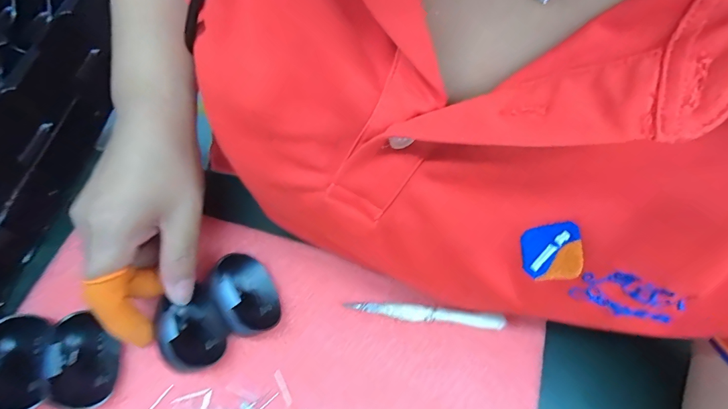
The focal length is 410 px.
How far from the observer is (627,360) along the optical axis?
0.269 m

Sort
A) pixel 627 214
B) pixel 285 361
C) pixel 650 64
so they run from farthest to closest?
1. pixel 285 361
2. pixel 627 214
3. pixel 650 64

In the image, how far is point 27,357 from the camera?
0.844ft

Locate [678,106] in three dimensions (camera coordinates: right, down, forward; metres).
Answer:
(0.099, -0.031, 0.128)

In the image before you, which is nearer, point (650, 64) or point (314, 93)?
point (650, 64)

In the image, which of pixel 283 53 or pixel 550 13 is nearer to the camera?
pixel 550 13

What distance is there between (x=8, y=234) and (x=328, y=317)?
23.6cm

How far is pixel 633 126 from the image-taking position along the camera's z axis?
13.3 cm

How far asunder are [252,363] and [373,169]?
0.160 metres

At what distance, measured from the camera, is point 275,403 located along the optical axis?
25.4cm

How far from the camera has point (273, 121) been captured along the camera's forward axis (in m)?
0.187

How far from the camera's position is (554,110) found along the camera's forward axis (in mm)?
145

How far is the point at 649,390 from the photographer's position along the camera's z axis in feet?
0.847

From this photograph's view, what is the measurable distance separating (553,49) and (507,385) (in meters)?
0.209

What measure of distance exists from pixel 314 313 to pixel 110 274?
0.125 metres

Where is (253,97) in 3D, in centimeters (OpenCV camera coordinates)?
(-5.0, -4.8, 18.4)

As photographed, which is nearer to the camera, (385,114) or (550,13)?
(550,13)

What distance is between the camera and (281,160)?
0.643ft

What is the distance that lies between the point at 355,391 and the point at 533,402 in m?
0.114

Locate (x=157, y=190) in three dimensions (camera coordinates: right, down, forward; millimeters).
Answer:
(-122, -8, 240)

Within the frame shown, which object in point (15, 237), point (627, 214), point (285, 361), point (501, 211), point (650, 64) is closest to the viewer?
point (650, 64)

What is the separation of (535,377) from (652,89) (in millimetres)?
204

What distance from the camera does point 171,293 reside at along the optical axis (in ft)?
0.830
